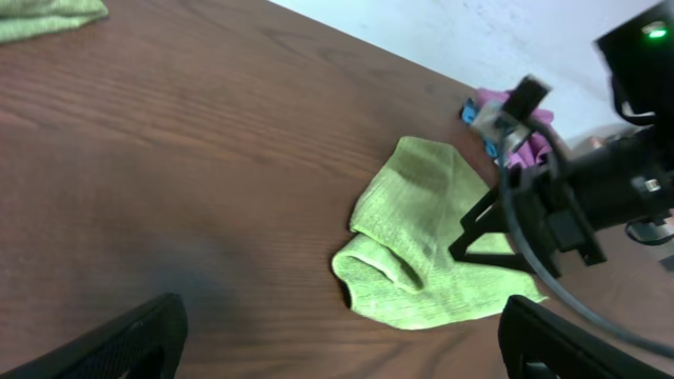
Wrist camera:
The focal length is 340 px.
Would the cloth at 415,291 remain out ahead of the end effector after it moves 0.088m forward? yes
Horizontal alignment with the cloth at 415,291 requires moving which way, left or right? right
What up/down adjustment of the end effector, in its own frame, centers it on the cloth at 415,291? down: 0.164m
